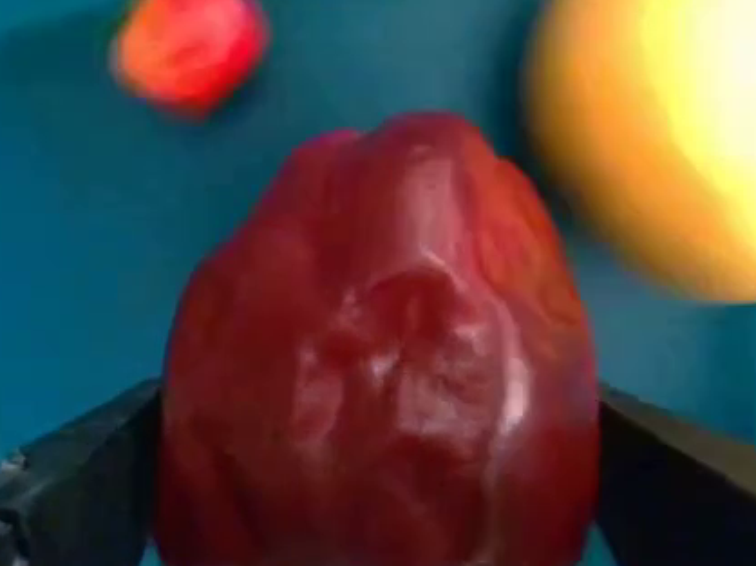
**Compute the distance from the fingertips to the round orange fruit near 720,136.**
The distance from the fingertips to the round orange fruit near 720,136 is 7.5 centimeters.

